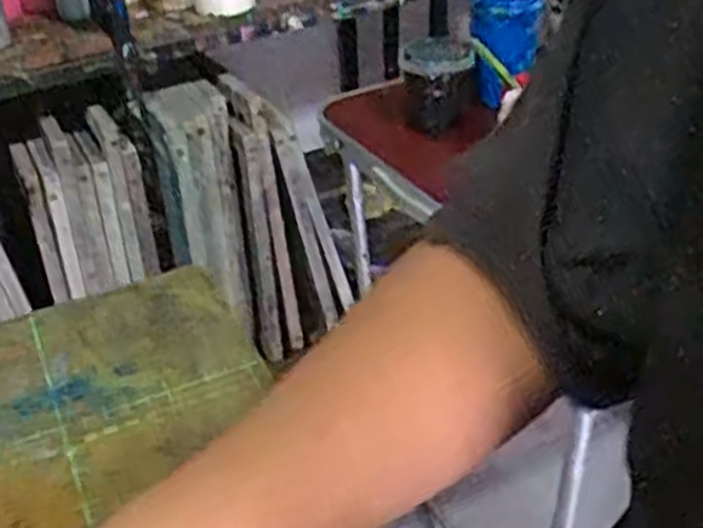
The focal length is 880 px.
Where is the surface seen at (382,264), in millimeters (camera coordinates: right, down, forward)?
(67, 0, 1956)

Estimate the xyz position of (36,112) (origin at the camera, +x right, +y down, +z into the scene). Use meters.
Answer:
(-0.485, -0.234, 1.325)

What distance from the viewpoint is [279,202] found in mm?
1480

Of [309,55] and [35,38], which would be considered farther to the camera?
[309,55]

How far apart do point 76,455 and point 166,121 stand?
1.139 metres

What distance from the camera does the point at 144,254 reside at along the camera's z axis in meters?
1.468

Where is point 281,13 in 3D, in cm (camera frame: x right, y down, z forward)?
(-10.9, -39.1, 136.8)

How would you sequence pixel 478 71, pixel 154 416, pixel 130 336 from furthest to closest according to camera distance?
pixel 478 71 → pixel 130 336 → pixel 154 416

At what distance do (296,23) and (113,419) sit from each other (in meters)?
1.084

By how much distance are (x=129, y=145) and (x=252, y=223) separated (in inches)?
9.42

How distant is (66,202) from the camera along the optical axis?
1314 mm

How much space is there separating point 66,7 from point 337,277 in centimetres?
69.5

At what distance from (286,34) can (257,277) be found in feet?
1.343

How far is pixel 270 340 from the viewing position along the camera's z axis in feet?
5.178

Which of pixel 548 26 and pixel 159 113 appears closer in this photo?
pixel 548 26

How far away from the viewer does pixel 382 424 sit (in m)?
0.303

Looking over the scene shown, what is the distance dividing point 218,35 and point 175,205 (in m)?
0.292

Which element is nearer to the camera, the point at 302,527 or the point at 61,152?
the point at 302,527

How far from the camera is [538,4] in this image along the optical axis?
1.146m

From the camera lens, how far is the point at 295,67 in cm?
144.1

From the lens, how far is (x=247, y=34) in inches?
53.34

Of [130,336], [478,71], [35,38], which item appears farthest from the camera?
[35,38]

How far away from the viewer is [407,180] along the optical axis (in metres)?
1.148
